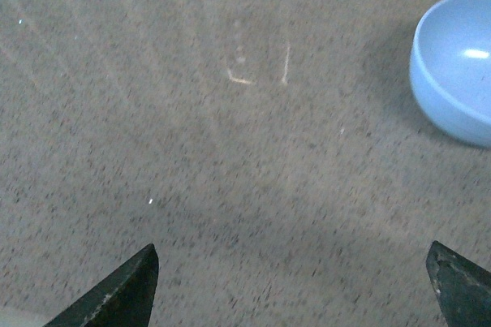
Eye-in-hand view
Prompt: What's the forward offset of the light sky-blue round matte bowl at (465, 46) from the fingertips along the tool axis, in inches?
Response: Still 8.6 inches.

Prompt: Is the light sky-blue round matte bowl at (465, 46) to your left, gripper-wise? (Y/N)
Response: N

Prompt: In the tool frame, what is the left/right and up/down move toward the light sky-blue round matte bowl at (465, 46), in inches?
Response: You'd move 6.6 inches right and 1.4 inches up.

